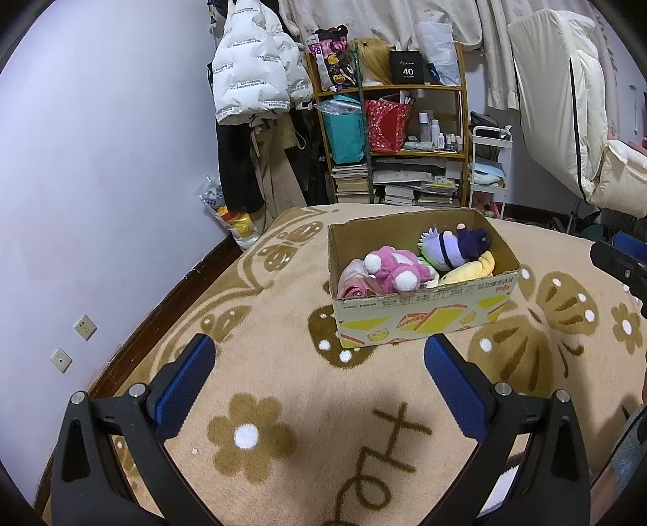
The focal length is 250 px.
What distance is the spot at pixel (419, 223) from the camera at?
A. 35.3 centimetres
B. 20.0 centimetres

A

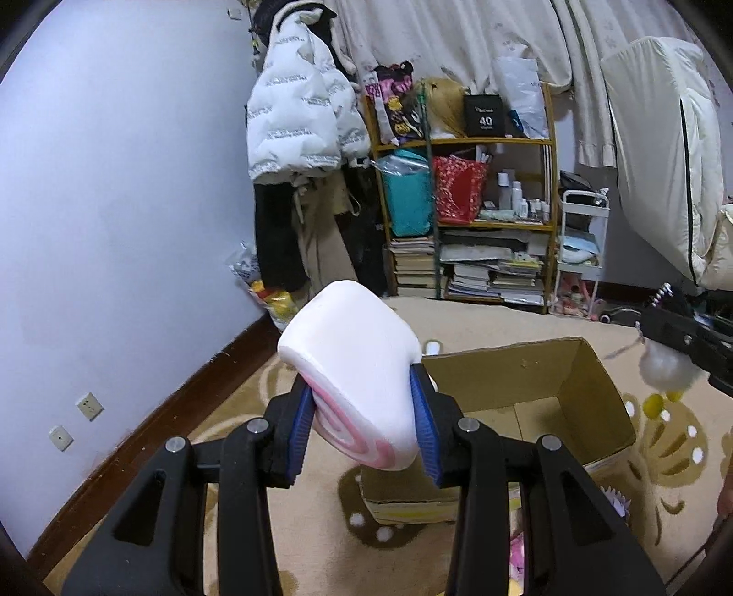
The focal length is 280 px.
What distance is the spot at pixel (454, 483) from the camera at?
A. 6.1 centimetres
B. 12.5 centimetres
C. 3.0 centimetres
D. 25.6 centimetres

A

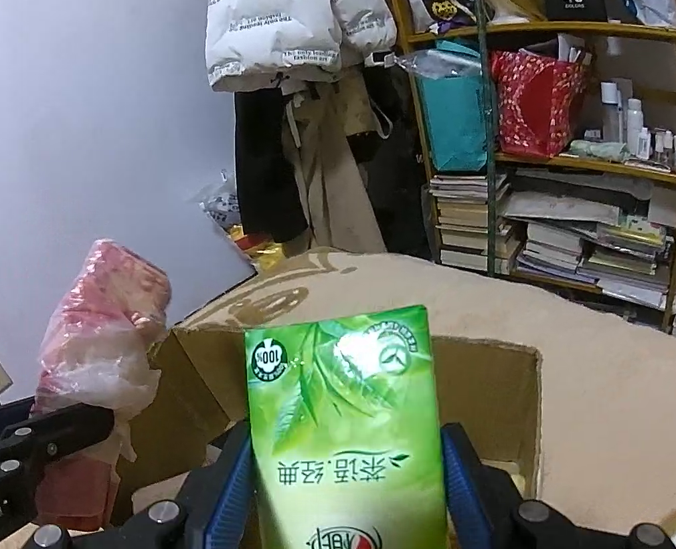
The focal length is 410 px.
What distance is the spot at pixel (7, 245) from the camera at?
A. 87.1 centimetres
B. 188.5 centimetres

A

